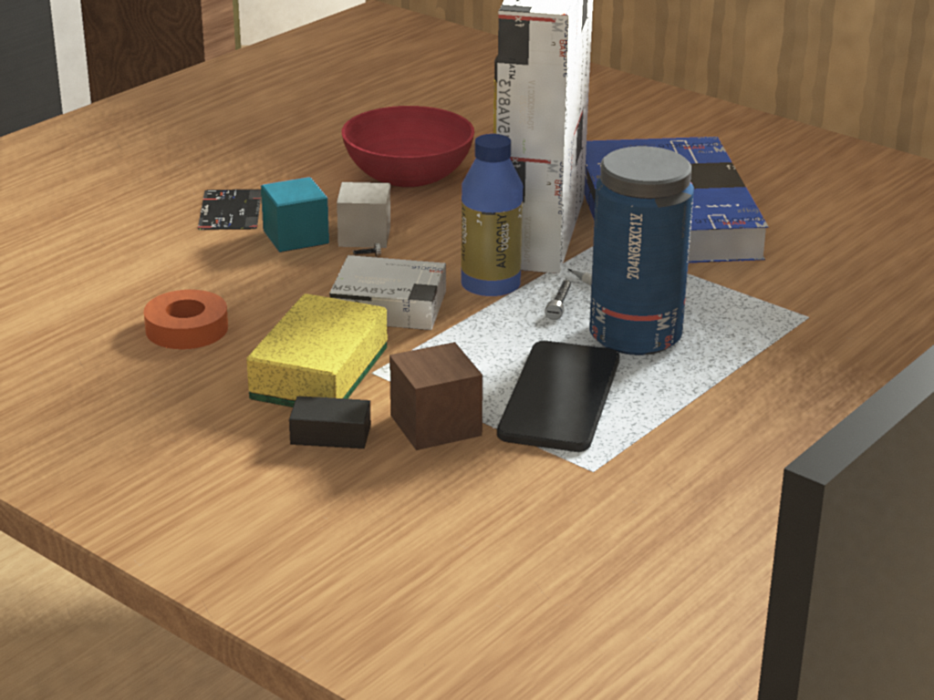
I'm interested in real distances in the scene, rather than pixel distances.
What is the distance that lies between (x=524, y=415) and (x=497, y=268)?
0.677 feet

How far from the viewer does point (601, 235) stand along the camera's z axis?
139.2cm

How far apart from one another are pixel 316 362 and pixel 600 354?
231 millimetres

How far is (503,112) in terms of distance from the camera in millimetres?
1487

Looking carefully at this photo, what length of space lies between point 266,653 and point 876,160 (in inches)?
36.56

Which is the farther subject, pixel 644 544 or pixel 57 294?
pixel 57 294

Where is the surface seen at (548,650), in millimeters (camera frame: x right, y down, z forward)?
(51, 187, 1111)

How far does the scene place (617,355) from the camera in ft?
4.635

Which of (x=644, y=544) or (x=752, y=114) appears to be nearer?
(x=644, y=544)

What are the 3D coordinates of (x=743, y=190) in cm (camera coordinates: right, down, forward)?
(25.2, -14.5, 162.6)

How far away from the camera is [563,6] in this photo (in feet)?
4.761

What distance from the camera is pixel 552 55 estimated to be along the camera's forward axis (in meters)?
1.454

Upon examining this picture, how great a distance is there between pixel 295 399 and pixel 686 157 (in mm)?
527

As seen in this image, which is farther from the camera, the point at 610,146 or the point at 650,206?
the point at 610,146

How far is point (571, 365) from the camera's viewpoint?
1.398 meters

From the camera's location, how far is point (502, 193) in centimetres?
147.1

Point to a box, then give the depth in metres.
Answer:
[545,118], 1.482 metres

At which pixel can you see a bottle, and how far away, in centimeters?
(492, 220), 148.0 centimeters

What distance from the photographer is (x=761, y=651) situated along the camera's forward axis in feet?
3.648
